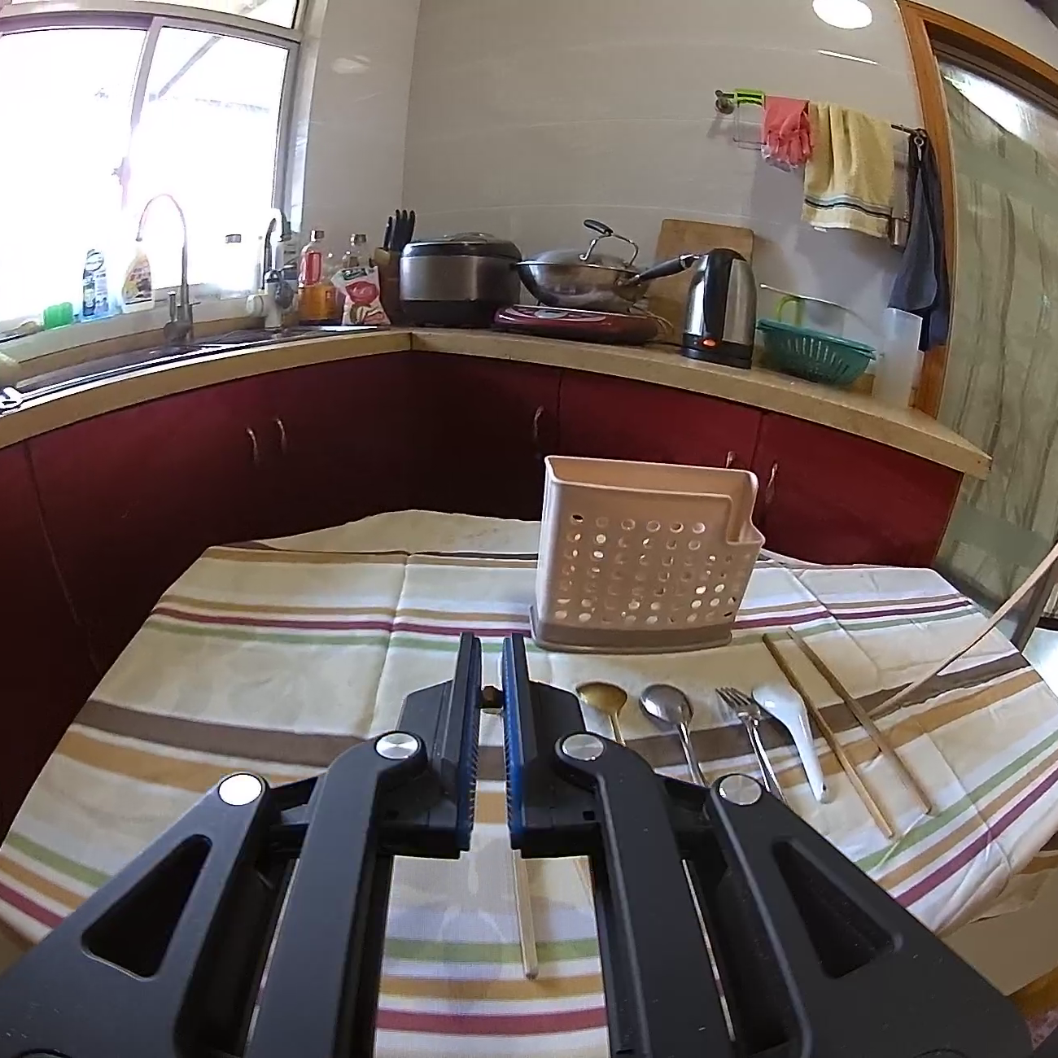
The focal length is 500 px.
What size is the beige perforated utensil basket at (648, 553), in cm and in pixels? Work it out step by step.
Actual size ≈ 15.6 cm
Edge pixels: (641, 652), (655, 464)
Size in the image = sqrt((655 - 641)^2 + (652 - 464)^2) = 189 px
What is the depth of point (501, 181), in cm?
131.1
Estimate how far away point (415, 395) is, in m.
1.054
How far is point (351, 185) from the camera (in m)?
1.329
